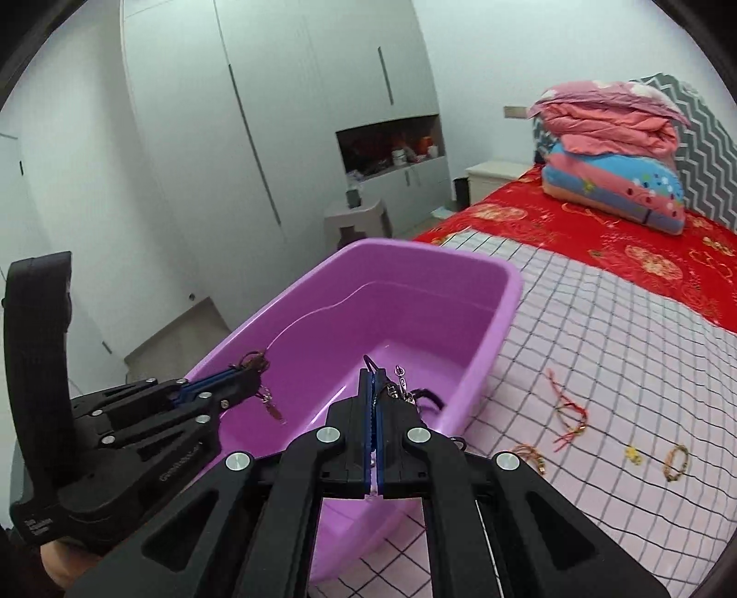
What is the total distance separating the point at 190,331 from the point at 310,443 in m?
2.030

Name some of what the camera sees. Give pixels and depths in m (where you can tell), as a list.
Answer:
- beaded bracelet (676, 462)
- red string bracelet (571, 414)
- checkered sheet (599, 331): 0.390 m
- orange bracelet (530, 456)
- pendant (275, 413)

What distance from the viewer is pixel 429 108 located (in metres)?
1.733

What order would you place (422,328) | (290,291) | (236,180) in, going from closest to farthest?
(290,291) → (422,328) → (236,180)

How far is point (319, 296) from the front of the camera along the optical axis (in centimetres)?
37.9

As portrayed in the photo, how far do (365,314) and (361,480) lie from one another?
0.384 metres

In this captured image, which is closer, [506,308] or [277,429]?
[506,308]

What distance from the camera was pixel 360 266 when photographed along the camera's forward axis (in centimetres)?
41.3

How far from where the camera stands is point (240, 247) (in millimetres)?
1378

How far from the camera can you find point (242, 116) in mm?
1055

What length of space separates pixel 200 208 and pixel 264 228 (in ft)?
1.239

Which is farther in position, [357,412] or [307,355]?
[307,355]

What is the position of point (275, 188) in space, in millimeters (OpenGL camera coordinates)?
(-510, 673, -1356)

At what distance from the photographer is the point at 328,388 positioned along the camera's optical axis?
42.3 cm

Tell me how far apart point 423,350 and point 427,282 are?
0.123m

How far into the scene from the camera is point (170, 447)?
0.268ft

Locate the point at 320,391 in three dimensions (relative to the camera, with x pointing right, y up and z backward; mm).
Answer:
(-76, -118, -414)

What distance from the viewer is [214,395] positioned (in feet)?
0.458
